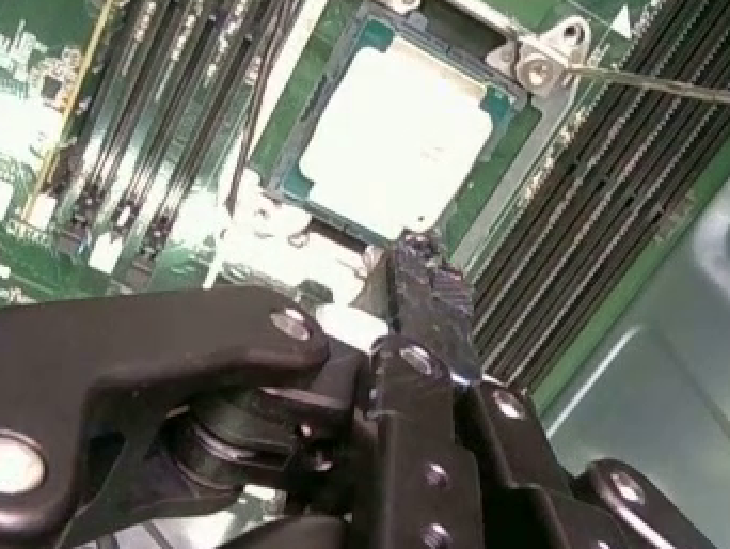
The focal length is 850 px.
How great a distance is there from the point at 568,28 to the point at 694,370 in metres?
0.096

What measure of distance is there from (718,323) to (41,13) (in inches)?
7.64

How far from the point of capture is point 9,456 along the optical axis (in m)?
0.070

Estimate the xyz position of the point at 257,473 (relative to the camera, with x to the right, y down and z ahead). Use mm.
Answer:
(-15, 27, 112)

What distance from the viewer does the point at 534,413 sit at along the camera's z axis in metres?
0.136

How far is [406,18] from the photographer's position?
0.223 meters

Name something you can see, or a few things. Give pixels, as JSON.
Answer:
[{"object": "thin wire lever", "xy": [656, 84]}]

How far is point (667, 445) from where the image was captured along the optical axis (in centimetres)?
22.2

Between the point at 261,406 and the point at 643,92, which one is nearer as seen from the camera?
the point at 261,406

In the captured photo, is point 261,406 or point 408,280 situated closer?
point 261,406

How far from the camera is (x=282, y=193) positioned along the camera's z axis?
239 millimetres

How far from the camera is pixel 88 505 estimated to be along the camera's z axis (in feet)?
0.312

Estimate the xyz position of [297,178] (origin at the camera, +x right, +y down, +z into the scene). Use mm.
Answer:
(-19, -26, 237)

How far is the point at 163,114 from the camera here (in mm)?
230

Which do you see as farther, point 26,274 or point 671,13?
point 26,274

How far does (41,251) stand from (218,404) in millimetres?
161

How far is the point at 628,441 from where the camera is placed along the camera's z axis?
0.778ft

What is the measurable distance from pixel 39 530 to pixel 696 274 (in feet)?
0.707
